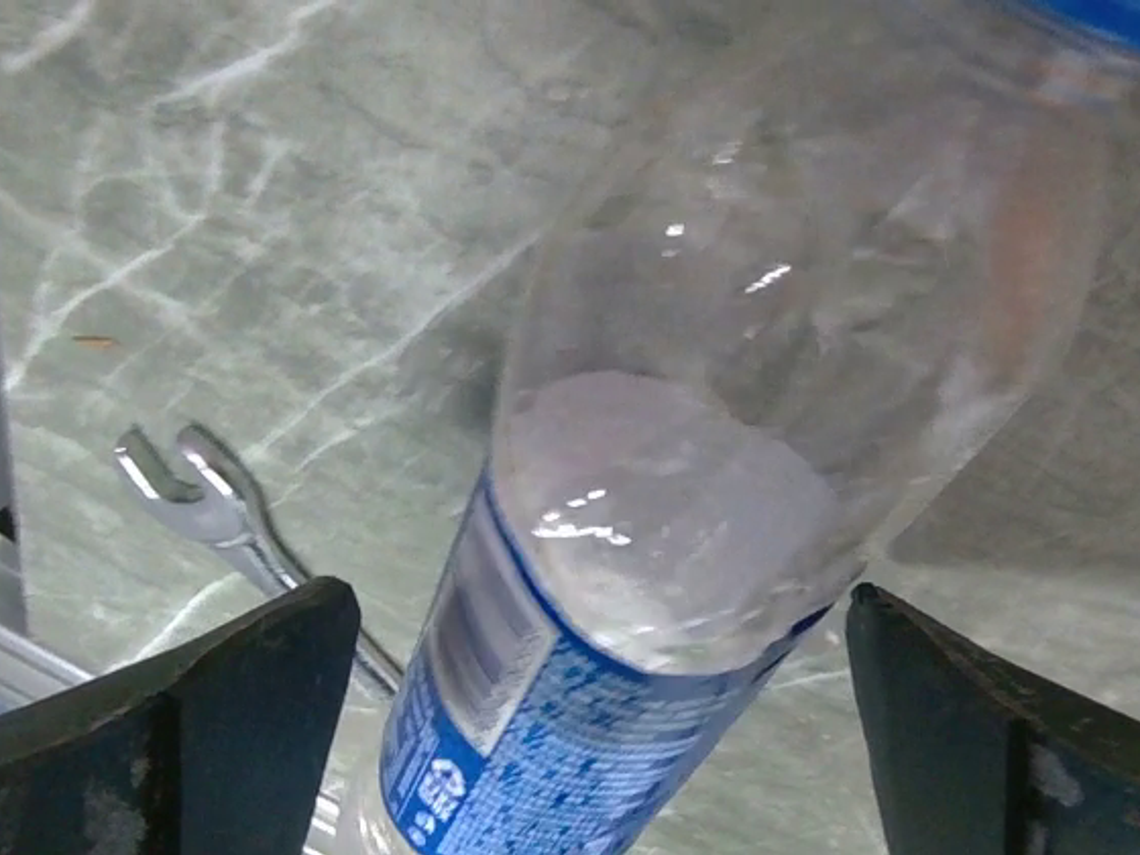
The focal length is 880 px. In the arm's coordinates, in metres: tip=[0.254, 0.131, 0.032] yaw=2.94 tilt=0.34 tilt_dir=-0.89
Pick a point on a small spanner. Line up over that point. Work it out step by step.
Small spanner: at (208, 509)
Spot straight below the gripper: (599, 597)
Gap right in the image ≈ -0.107 m
Gap up in the image ≈ -0.027 m, ignoring height (the point only appears above the landing spot because of the viewpoint)
Image right, in the arm's axes = (cos(yaw), sin(yaw)) = (cos(2.94), sin(2.94)) = (-0.980, 0.200)
Image up, in the arm's axes = (-sin(yaw), cos(yaw)) = (-0.200, -0.980)
Move = gap right × image right + gap up × image up = -0.107 × (-0.980, 0.200) + (-0.027) × (-0.200, -0.980) = (0.110, 0.005) m
Goal = tip + move = (0.254, 0.131) + (0.110, 0.005) = (0.364, 0.136) m
Length of the move = √(0.110² + 0.005²) = 0.110 m
Lined up to begin with (within 0.02 m)? 0.110 ≥ 0.02, so no
